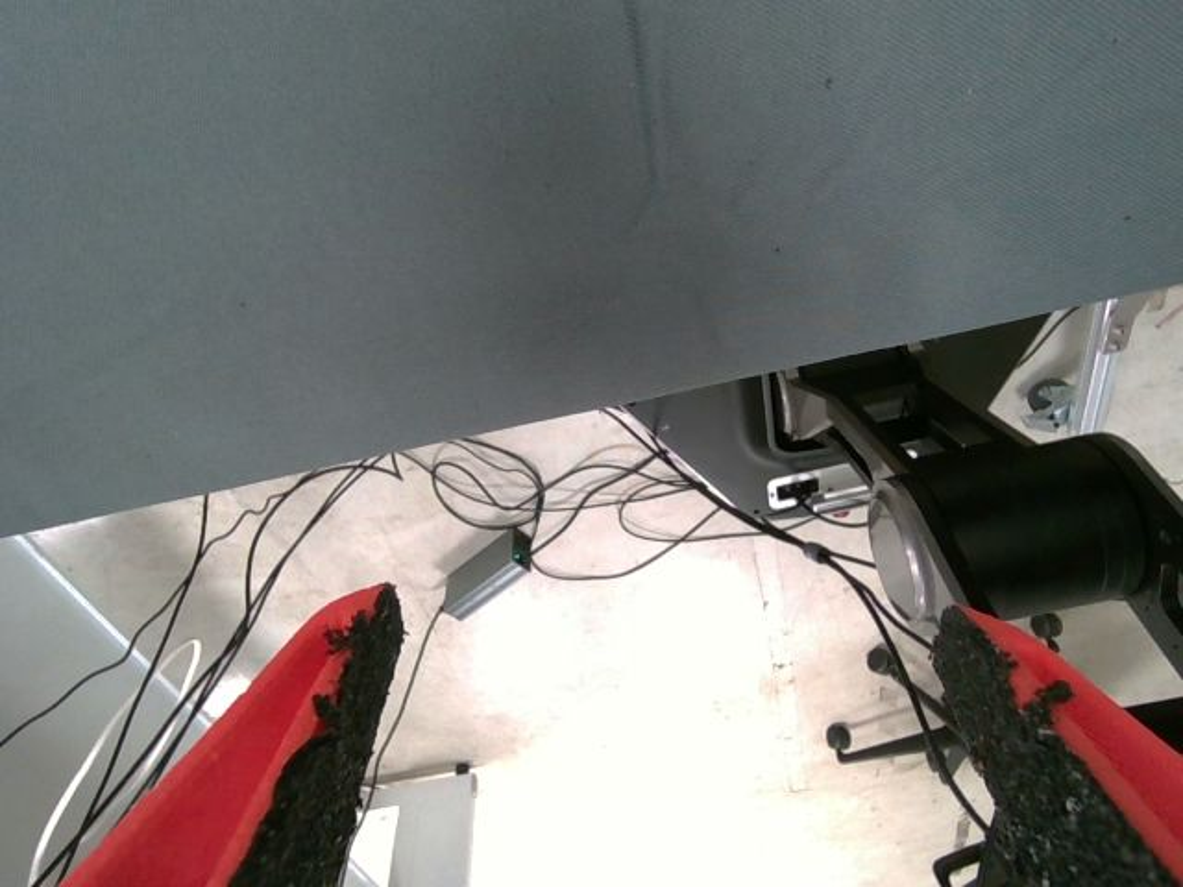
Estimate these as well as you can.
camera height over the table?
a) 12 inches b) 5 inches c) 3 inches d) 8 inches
d)
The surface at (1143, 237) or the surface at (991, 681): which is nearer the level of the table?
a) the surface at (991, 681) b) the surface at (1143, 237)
b)
